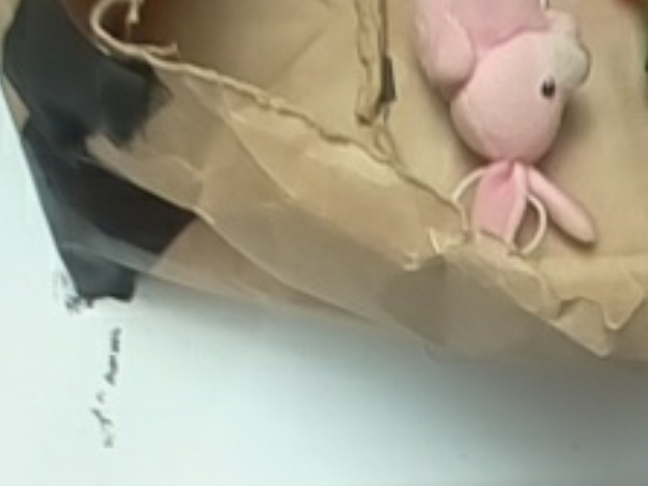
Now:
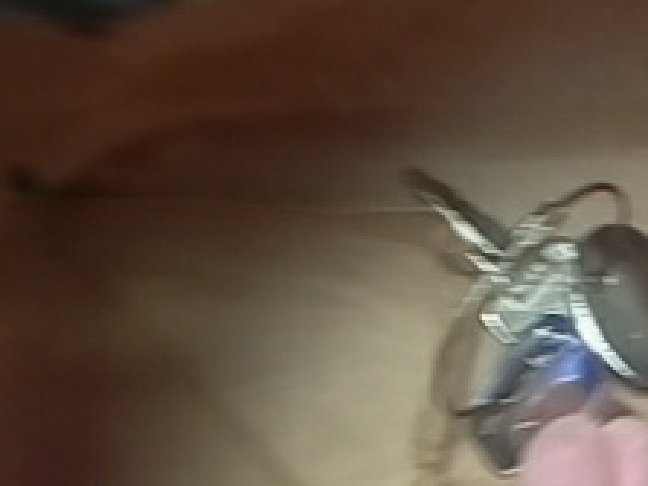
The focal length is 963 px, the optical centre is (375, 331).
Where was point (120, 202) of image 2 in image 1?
out of view
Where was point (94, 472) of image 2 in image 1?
out of view
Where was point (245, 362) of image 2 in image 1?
out of view
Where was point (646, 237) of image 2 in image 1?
out of view
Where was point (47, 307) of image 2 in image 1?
out of view
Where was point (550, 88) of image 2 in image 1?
out of view
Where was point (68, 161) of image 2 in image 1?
out of view
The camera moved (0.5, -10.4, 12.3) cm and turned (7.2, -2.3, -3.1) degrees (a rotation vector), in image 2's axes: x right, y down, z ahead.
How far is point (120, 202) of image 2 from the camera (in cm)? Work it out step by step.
Same point in image 1: out of view, so can't triangulate
Depth: about 19.9 cm
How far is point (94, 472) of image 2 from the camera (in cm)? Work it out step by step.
Same point in image 1: out of view, so can't triangulate
Depth: about 18.6 cm
